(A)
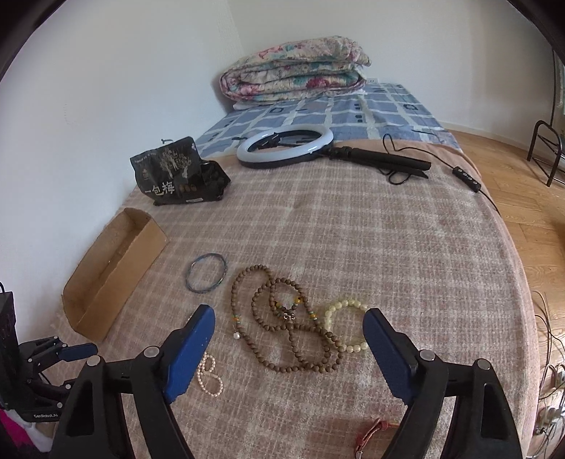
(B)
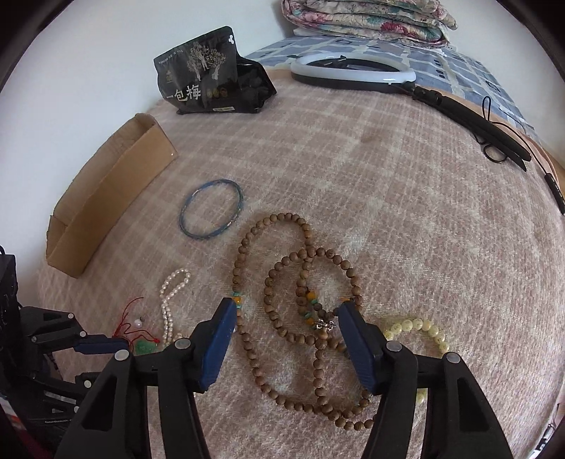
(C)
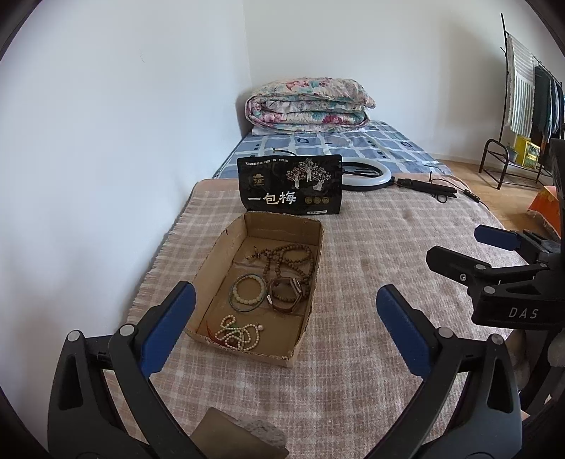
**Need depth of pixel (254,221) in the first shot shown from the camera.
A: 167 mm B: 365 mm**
B: 365 mm

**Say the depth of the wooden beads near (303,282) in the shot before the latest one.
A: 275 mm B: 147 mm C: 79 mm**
B: 147 mm

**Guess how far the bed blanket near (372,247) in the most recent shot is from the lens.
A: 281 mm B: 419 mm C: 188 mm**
B: 419 mm

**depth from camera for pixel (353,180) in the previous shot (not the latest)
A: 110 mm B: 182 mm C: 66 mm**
B: 182 mm

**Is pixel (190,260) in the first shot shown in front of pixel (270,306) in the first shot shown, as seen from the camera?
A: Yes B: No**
B: No

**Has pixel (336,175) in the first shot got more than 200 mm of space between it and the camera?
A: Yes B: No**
A: Yes

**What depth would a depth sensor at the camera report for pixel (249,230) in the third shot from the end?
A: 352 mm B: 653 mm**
A: 352 mm

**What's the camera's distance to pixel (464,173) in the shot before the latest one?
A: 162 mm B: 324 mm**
A: 162 mm

